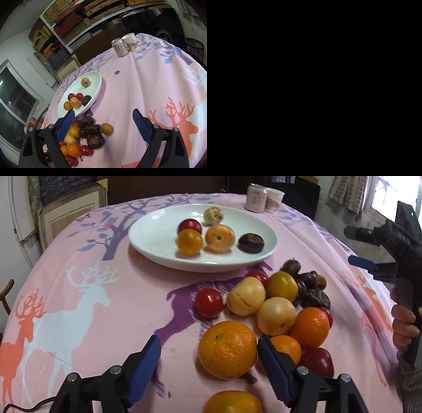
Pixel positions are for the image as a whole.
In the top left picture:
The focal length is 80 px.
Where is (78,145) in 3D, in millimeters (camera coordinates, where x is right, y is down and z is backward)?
(-65, 150, -162)

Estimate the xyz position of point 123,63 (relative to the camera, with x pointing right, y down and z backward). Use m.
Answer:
(0.085, -0.109, -0.336)

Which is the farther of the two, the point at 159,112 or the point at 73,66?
the point at 73,66

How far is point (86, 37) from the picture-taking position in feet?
3.36

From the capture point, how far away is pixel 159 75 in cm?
17.7

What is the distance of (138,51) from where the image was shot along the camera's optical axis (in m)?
0.33

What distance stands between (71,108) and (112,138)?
21.0 centimetres

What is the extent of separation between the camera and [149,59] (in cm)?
24.0

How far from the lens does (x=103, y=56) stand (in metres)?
0.53

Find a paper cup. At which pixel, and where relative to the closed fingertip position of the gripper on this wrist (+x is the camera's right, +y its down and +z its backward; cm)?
(131, 42), offset (13.3, -26.2, -19.6)

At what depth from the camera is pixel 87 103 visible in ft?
0.82

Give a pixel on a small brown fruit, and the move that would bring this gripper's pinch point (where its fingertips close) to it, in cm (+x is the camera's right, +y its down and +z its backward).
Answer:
(106, 128), offset (0.4, 5.3, -3.1)

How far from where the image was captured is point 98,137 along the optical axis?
0.521ft

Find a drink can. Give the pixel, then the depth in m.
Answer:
[119, 48], 0.352 m

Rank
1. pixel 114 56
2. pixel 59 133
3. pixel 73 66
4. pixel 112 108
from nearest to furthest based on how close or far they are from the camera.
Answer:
pixel 59 133 → pixel 112 108 → pixel 114 56 → pixel 73 66

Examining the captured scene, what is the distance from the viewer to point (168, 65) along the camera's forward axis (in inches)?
6.84

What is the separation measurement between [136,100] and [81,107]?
19.2 centimetres

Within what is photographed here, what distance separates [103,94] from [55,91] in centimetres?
149.3

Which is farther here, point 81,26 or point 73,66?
point 73,66

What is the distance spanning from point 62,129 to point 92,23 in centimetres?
122.7

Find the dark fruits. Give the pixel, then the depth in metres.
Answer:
(92,129), 0.167 metres
